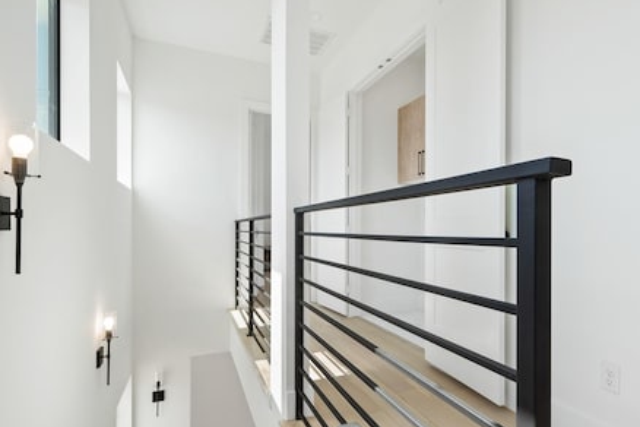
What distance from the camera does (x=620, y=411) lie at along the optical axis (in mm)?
1402

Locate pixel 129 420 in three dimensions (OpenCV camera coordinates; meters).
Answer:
(-1.79, 1.99, 4.09)

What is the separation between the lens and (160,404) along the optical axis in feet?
14.0

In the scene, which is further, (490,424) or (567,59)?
(567,59)

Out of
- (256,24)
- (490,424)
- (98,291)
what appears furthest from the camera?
(256,24)

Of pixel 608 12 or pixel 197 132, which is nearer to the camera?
pixel 608 12

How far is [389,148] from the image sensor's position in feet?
13.6

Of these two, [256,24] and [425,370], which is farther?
[256,24]

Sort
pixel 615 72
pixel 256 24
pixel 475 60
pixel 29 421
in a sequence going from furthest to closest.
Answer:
pixel 256 24 → pixel 475 60 → pixel 29 421 → pixel 615 72

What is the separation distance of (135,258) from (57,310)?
7.32ft

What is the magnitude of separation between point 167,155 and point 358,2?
2432 millimetres

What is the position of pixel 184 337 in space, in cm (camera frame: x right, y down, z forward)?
(-135, 128, 435)

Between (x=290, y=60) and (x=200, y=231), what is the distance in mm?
2856

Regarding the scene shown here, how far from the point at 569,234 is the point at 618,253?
0.23 meters

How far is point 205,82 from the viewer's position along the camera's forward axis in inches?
181

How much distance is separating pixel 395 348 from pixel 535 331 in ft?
7.88

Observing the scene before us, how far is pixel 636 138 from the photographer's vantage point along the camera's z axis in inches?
54.3

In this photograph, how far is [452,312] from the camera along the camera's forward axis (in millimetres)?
2234

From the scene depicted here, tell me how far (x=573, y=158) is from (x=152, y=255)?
392cm

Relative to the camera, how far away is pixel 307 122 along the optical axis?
2.06 metres

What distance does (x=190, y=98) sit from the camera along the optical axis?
453 centimetres

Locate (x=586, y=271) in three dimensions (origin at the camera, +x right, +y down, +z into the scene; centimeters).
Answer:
(113, 24, 156)

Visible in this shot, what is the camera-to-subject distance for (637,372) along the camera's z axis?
1.35 metres
